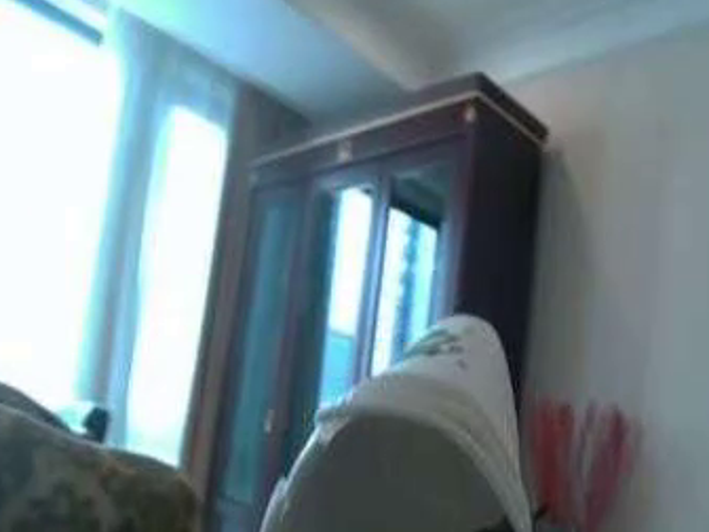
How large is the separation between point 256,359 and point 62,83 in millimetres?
1279

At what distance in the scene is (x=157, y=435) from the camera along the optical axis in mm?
3496

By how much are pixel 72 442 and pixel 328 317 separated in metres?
1.634

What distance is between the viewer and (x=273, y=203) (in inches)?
138.74

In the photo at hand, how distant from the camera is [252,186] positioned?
369.6 centimetres

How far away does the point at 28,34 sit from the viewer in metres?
3.375

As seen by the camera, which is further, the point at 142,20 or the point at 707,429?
the point at 142,20

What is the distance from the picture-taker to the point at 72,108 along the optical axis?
347.5 cm

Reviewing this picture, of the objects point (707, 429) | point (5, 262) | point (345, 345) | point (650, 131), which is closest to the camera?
point (707, 429)

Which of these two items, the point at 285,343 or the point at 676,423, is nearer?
the point at 676,423

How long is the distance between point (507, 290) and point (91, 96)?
2139 millimetres

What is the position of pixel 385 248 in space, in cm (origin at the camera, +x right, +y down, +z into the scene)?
(12.9, -5.2, 271.2)

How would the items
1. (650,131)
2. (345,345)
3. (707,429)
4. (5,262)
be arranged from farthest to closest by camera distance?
(5,262) → (345,345) → (650,131) → (707,429)

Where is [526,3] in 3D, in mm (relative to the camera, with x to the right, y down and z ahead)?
(719, -821, 2824)

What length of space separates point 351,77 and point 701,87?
1633 mm

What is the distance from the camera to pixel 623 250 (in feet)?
7.712

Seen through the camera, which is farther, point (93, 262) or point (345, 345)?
point (93, 262)

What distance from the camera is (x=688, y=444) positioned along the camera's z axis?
200.5 cm

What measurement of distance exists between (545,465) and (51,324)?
2338 mm

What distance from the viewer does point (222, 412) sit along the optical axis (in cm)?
355.9

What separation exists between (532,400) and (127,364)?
1943mm

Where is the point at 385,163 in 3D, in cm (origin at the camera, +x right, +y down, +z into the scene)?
(13.5, -31.1, 283.5)

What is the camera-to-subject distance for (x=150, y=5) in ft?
10.645
